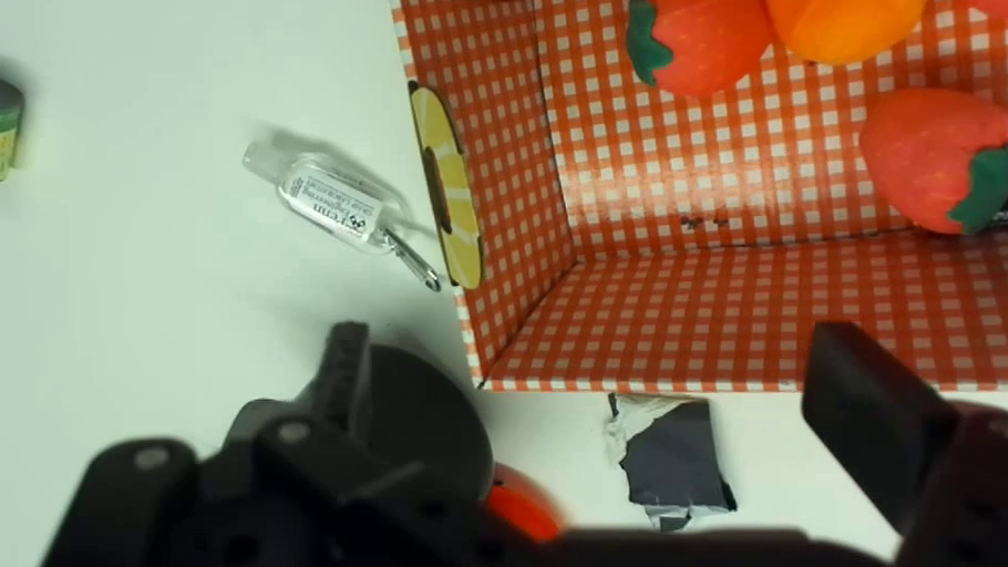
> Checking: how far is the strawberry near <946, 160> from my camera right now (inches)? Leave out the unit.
11.3
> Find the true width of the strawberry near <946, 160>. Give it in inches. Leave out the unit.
2.3
